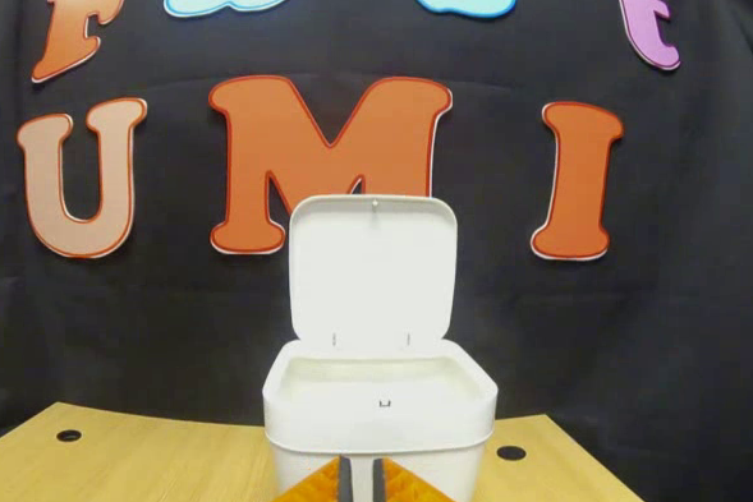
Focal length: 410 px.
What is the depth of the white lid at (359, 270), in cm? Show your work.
Real span ≈ 18.2 cm
Edges: (289, 269), (454, 273)
Apparent span = √((454 - 289)² + (273 - 269)²) = 165 px
Distance from the camera = focal length · real span / apparent span = 410 · 18.2 / 165 = 45.2 cm
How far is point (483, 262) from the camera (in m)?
0.613
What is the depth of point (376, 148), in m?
0.552
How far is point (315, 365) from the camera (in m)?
0.432
